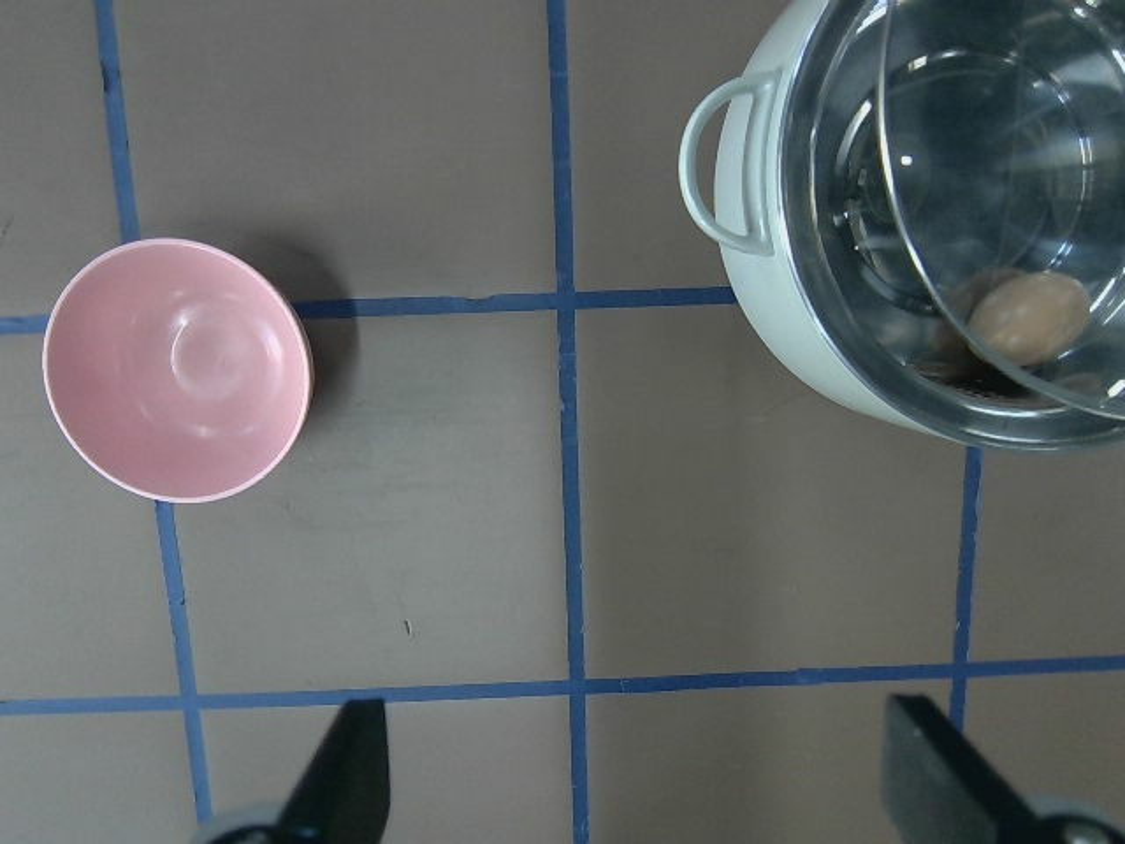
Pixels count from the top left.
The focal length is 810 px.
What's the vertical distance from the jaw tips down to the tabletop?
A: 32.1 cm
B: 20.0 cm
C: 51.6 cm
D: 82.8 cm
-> A
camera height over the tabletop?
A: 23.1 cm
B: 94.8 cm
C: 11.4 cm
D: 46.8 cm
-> D
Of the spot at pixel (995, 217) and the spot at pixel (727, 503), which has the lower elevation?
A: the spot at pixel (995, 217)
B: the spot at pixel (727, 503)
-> B
